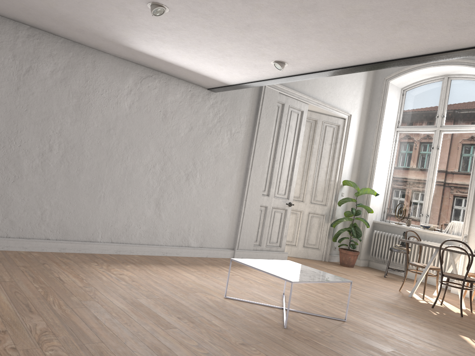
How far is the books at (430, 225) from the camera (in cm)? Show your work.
Edge pixels: (420, 224), (438, 225)
Actual size ≈ 34.7 cm
Size in pixels = √((438 − 420)² + (225 − 224)²) = 18 px
Focal length ≈ 410 px
Distance = focal length × actual size / size in pixels = 410 × 34.7 / 18 = 790.4 cm
